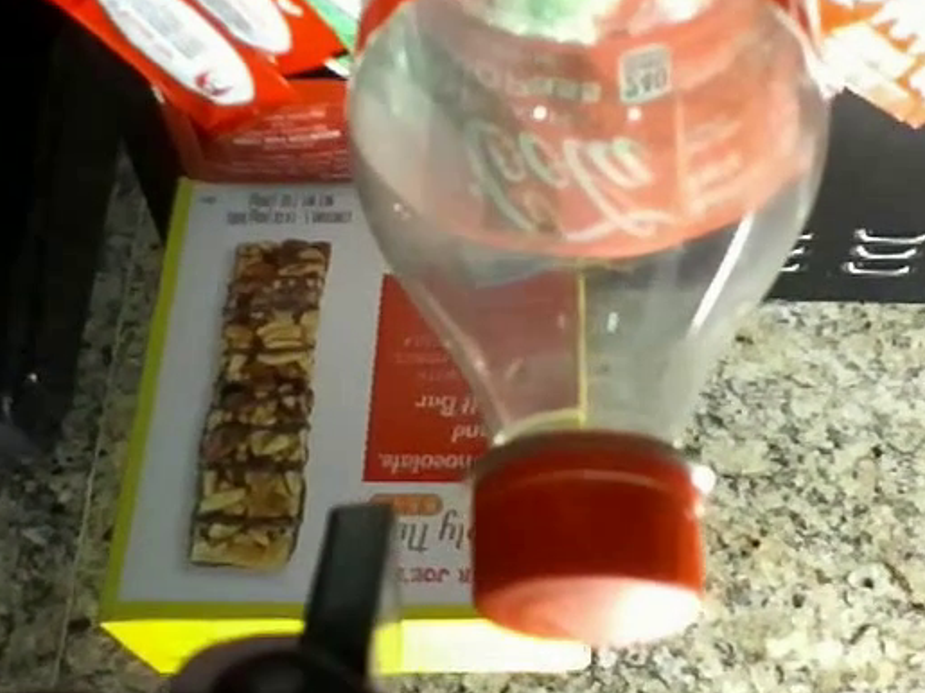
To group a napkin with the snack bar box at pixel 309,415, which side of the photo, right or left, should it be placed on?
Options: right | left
left
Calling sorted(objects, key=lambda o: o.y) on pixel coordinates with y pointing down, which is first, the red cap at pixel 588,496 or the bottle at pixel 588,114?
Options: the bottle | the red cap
the bottle
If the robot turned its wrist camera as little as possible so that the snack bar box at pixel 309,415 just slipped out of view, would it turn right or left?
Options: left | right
right
